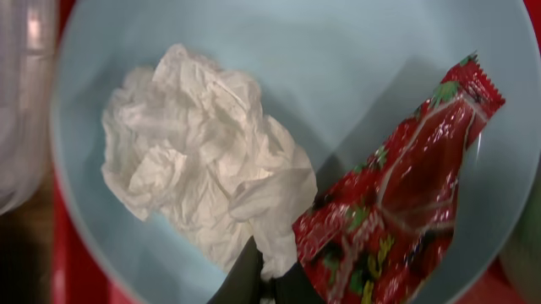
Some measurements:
What move in the gripper's own frame would carry the fingertips to the pale blue bowl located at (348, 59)? -> Right: 35 mm, then up: 56 mm, then forward: 57 mm
